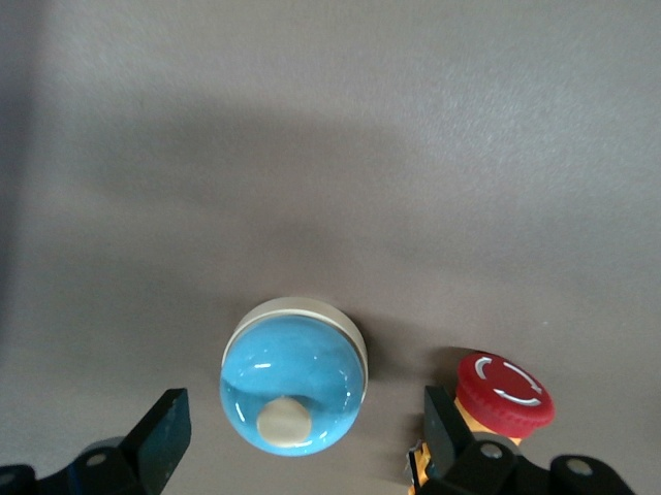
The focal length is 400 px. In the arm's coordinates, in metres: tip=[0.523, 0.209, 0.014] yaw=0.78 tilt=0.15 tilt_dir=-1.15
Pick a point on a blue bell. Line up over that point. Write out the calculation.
Blue bell: pixel (294, 377)
Where the gripper would land: (306, 394)
Gap right in the image ~ -0.001 m
Gap up in the image ~ 0.016 m
Image right, in the arm's axes = (cos(yaw), sin(yaw)) = (cos(0.78), sin(0.78)) = (0.711, 0.703)
Image up, in the arm's axes = (-sin(yaw), cos(yaw)) = (-0.703, 0.711)
Move = gap right * image right + gap up * image up = -0.001 * (0.711, 0.703) + 0.016 * (-0.703, 0.711) = (-0.012, 0.011) m
Target = tip + move = (0.523, 0.209) + (-0.012, 0.011) = (0.511, 0.220) m
Length of the move = sqrt((-0.012)**2 + 0.011**2) = 0.016 m
Lined up before moving (within 0.02 m)? 0.016 < 0.02, so yes
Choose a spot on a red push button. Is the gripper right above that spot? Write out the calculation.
Red push button: pixel (505, 391)
Where the gripper would land: (306, 394)
Gap right in the image ~ 0.079 m
Gap up in the image ~ 0.006 m
Image right, in the arm's axes = (cos(yaw), sin(yaw)) = (cos(0.78), sin(0.78)) = (0.711, 0.703)
Image up, in the arm's axes = (-sin(yaw), cos(yaw)) = (-0.703, 0.711)
Move = gap right * image right + gap up * image up = 0.079 * (0.711, 0.703) + 0.006 * (-0.703, 0.711) = (0.052, 0.060) m
Target = tip + move = (0.523, 0.209) + (0.052, 0.060) = (0.575, 0.269) m
Length of the move = sqrt(0.052**2 + 0.060**2) = 0.079 m
Lined up (within 0.02 m)? 0.079 >= 0.02, so no
